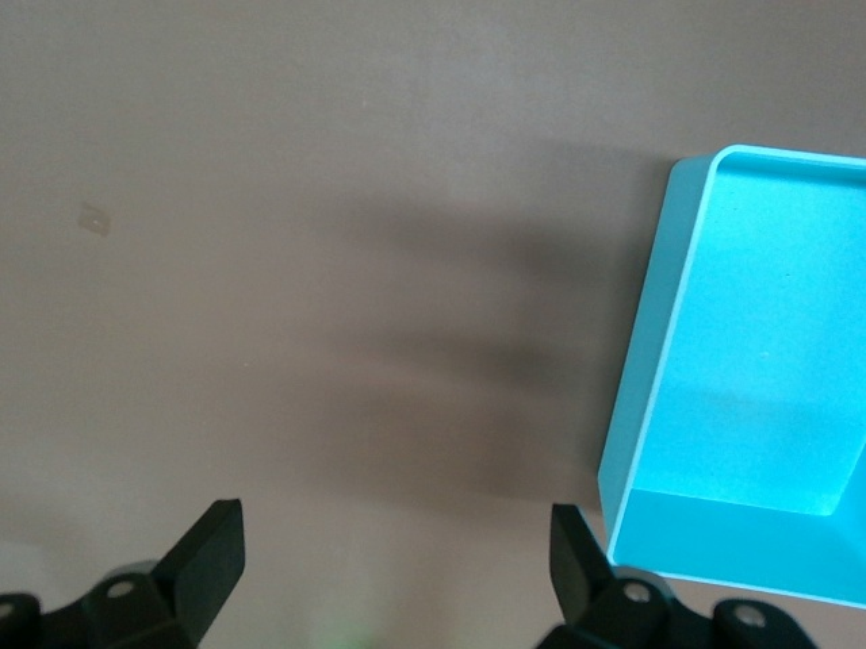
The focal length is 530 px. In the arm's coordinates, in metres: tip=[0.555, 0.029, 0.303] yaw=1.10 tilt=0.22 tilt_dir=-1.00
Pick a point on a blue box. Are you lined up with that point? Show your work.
Blue box: at (732, 473)
Spot straight below the gripper: (458, 290)
Offset right in the picture ≈ 0.256 m
Offset up in the picture ≈ -0.175 m
Picture right, in the arm's axes = (cos(yaw), sin(yaw)) = (cos(1.10), sin(1.10)) = (0.454, 0.891)
Picture up, in the arm's axes = (-sin(yaw), cos(yaw)) = (-0.891, 0.454)
Move = offset right · picture right + offset up · picture up = 0.256 · (0.454, 0.891) + (-0.175) · (-0.891, 0.454) = (0.272, 0.149) m
Target = tip + move = (0.555, 0.029) + (0.272, 0.149) = (0.827, 0.178) m
Distance to move = √(0.272² + 0.149²) = 0.310 m
Lined up (within 0.02 m)? 0.310 ≥ 0.02, so no
